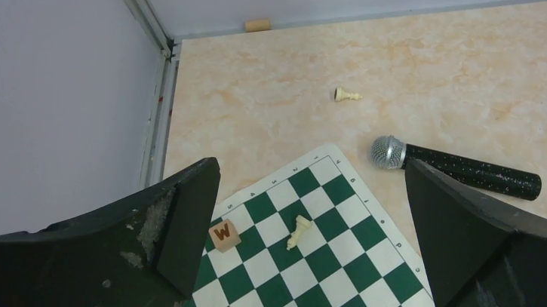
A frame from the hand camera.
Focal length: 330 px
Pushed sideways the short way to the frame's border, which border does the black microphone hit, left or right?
right
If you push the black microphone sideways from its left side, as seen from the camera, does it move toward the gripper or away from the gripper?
away from the gripper
